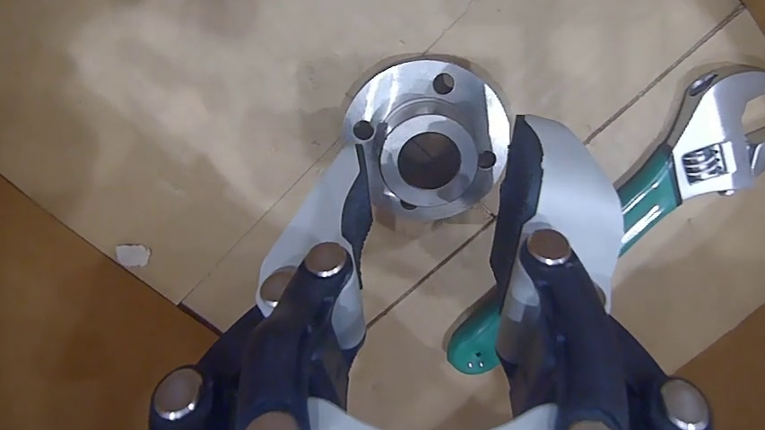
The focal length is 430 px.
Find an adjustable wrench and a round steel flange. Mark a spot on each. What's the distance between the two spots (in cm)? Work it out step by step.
Adjustable wrench: pixel (696, 165), depth ≈ 14.6 cm
Round steel flange: pixel (422, 146), depth ≈ 14.2 cm
Offset in the image plane ≈ 9.5 cm
Depth offset = 14.6 − 14.2 = 0.4 cm
Total distance = √(offset in the image plane² + depth offset²) = √(9.5² + 0.4²) = 9.5 cm
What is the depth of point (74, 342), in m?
0.128
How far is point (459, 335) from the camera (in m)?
0.170
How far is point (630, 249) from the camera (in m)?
0.165
